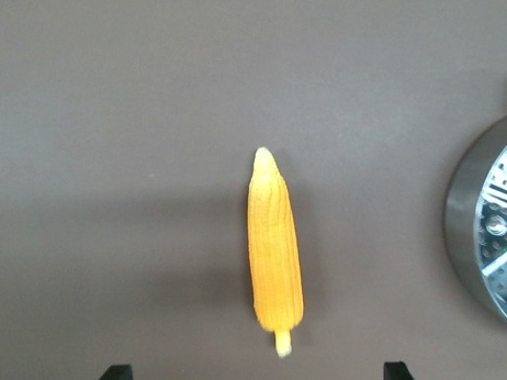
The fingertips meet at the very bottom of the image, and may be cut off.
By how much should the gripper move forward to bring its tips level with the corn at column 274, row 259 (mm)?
242

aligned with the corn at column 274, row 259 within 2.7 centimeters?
yes

